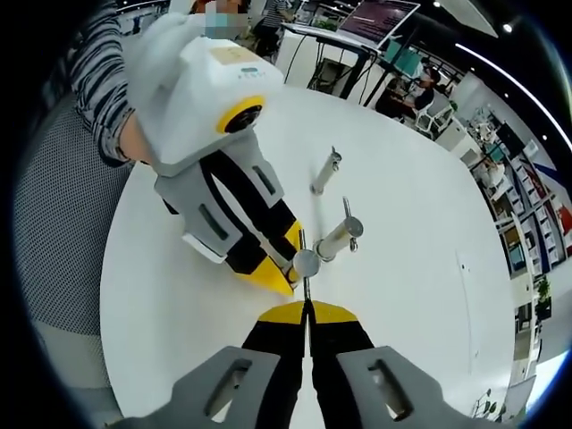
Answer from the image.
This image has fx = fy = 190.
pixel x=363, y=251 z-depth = 0.220 m.
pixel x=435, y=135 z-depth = 2.418 m.
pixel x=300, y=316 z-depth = 0.089 m.
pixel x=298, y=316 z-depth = 0.089 m.
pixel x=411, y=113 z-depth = 1.618 m.
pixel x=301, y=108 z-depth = 0.343 m.
